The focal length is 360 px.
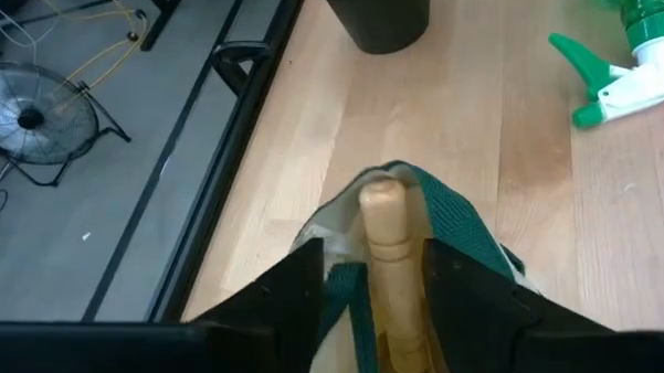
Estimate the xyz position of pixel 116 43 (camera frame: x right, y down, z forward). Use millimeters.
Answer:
(-1540, -1024, 2576)

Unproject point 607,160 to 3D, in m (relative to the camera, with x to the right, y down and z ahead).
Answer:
(0.190, -0.018, 0.240)

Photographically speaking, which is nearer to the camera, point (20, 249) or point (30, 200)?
point (20, 249)

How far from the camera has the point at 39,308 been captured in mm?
1582

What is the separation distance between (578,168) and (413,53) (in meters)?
0.184

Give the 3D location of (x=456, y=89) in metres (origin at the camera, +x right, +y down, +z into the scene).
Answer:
(0.110, -0.085, 0.313)

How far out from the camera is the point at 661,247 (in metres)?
0.207

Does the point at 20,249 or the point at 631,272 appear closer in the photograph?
the point at 631,272

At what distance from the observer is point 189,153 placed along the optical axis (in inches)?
67.53

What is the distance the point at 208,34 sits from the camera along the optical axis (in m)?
2.176

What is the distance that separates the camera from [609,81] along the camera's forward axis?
0.808 ft

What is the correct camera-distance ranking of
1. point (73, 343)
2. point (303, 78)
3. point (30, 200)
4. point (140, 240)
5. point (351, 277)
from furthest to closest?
point (30, 200) > point (140, 240) > point (303, 78) > point (351, 277) > point (73, 343)

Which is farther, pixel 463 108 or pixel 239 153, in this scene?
pixel 239 153

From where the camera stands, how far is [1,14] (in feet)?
11.052

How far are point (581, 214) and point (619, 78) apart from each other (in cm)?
10.1

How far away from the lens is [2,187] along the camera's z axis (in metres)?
2.192

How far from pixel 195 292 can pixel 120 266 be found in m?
1.466

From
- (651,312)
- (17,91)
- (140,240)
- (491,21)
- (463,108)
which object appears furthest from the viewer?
(17,91)

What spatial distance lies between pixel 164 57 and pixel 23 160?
3.093 ft

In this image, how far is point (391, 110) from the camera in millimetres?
328

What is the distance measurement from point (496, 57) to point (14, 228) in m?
2.491

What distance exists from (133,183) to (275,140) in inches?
65.99

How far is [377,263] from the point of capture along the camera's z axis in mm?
105
